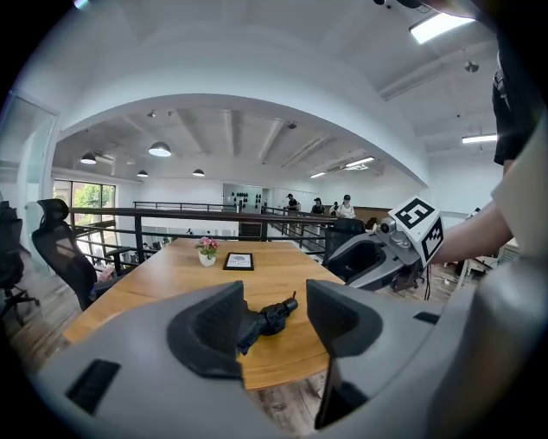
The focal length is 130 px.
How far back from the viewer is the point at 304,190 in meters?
5.859

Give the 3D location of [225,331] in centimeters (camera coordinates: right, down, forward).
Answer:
(-3.1, 7.1, 6.5)

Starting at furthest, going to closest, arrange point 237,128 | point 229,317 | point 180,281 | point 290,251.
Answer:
point 237,128, point 290,251, point 180,281, point 229,317

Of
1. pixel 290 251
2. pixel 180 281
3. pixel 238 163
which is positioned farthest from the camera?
pixel 238 163

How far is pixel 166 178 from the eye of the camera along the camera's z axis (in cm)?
455.7

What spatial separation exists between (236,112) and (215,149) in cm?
246.4

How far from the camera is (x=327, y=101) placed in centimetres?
119.5

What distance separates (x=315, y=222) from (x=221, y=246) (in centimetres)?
97.7

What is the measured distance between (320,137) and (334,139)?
0.474 meters

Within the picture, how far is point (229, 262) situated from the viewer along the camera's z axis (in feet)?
2.157

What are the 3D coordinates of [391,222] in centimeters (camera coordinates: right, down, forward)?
(19.7, 0.5, 17.7)

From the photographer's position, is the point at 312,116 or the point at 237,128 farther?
the point at 237,128

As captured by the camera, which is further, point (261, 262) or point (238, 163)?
point (238, 163)

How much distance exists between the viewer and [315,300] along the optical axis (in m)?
0.079

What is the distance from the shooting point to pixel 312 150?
14.414 feet

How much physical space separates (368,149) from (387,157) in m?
0.474

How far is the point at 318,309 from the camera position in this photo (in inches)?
2.95

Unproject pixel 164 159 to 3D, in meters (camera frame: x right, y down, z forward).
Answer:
(-4.685, -2.559, 4.338)

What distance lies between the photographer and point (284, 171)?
581.5 centimetres

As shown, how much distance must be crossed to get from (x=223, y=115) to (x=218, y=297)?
13.798ft

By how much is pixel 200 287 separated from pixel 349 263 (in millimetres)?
511

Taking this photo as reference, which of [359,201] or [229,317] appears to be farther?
[359,201]

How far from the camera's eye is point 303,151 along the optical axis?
14.496 ft
